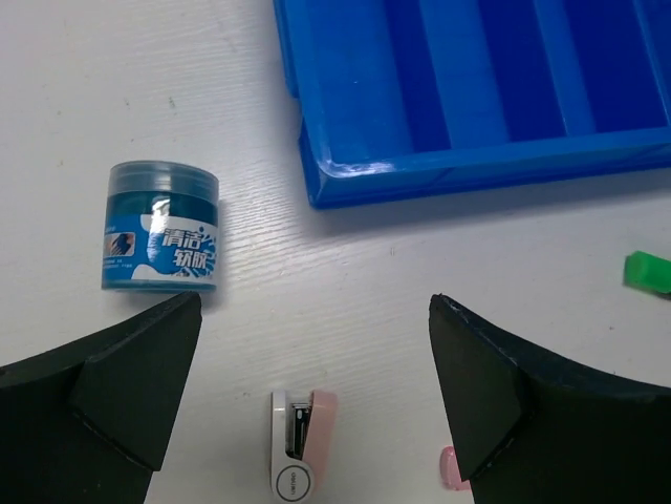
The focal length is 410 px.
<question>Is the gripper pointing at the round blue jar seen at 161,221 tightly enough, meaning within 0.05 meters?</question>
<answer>No</answer>
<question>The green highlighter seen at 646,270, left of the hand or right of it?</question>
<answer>Right, that's it.</answer>
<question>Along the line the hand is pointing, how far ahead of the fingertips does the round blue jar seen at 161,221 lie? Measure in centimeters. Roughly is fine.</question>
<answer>It's 7 centimeters.</answer>
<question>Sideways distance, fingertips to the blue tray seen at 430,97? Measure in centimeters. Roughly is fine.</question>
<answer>That's 8 centimeters to the right.</answer>
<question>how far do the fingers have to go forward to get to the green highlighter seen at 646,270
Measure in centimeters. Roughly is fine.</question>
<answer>Something like 11 centimeters.</answer>
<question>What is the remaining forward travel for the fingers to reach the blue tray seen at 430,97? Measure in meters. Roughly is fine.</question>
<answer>Approx. 0.19 meters.</answer>
